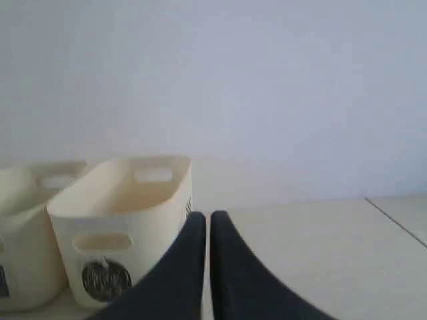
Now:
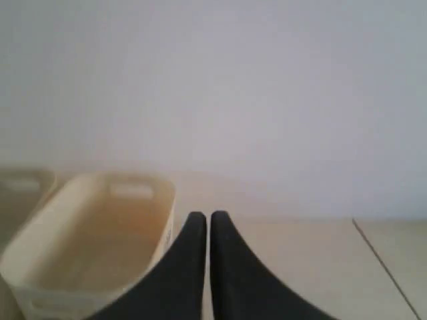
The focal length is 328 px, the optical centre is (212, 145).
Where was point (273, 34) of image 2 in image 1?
[257, 24]
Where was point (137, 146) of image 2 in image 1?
[156, 136]
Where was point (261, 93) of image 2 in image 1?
[255, 76]
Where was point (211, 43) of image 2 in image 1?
[209, 37]
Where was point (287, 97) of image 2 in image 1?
[278, 76]
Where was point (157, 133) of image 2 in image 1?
[172, 121]
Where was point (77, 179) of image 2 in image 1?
[106, 162]
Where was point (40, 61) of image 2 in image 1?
[77, 66]
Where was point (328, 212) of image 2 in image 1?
[338, 190]
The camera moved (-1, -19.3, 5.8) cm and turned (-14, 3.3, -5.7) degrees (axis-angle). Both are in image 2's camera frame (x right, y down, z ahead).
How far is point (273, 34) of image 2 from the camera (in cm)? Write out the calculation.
Same point in image 1: (257, 24)
Lens distortion: small
Without the rotation = (257, 24) rotated by (14, -3.3, 5.7) degrees = (260, -72)
Shift in y = -72 − 34 = -106 px
Pixels from centre = -72 − 145 = -217 px
Depth = (focal length × move down − pixels from centre × move ahead) / shift = (328 × (-19.3) − (-217) × 5.8) / (-106) = (-6330.4 − (-1258.6)) / (-106) = -5071.8 / (-106) = 47.8 cm
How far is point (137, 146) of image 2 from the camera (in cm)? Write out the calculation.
Same point in image 1: (156, 136)
Lens distortion: small
Without the rotation = (156, 136) rotated by (14, -3.3, 5.7) degrees = (139, 46)
Shift in y = 46 − 146 = -100 px
Pixels from centre = 46 − 145 = -99 px
Depth = (focal length × move down − pixels from centre × move ahead) / shift = (328 × (-19.3) − (-99) × 5.8) / (-100) = (-6330.4 − (-574.2)) / (-100) = -5756.2 / (-100) = 57.6 cm
